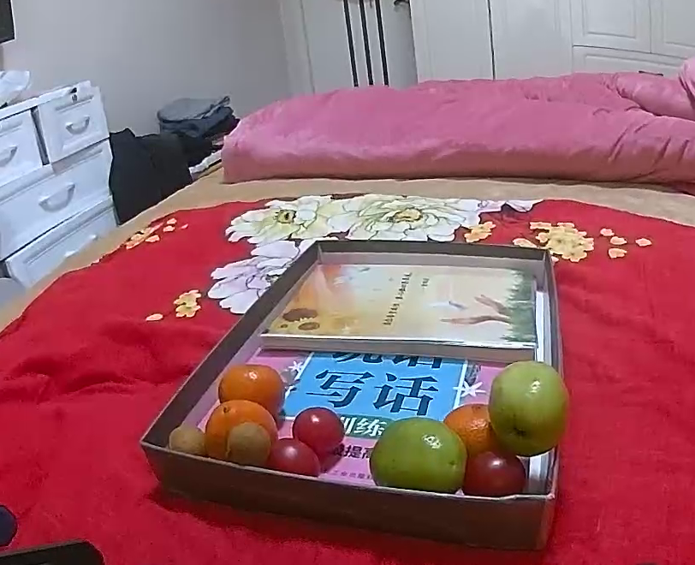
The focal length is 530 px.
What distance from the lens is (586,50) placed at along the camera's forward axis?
227.6cm

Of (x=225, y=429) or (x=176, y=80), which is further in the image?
(x=176, y=80)

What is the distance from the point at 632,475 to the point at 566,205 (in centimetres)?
40.6

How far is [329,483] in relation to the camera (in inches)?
8.92

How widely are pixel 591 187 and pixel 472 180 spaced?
0.183 metres

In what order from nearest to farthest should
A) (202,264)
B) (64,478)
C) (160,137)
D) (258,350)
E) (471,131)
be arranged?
(64,478) < (258,350) < (202,264) < (471,131) < (160,137)

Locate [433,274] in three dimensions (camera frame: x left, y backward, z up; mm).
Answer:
(-75, -464, 8)

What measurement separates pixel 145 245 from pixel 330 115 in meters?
0.441

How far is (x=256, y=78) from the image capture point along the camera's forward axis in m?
3.079

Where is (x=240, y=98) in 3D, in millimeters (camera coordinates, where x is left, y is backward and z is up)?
(634, -2953, 1117)

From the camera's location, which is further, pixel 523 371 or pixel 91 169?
pixel 91 169

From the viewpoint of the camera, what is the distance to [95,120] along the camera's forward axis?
1.531 m

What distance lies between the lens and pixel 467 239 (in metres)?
0.538

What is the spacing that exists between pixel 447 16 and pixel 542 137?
6.793ft

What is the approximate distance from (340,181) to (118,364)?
21.23 inches

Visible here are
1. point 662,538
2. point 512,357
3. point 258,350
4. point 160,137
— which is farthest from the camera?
point 160,137

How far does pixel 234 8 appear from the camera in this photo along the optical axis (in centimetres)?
278.0

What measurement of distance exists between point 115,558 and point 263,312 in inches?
8.95

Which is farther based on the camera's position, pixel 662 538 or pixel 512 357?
pixel 512 357

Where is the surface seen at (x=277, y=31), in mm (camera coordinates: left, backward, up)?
(493, -3250, 1722)

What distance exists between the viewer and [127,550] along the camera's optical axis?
0.237m

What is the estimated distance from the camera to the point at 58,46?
1718 millimetres

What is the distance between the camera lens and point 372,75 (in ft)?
11.006
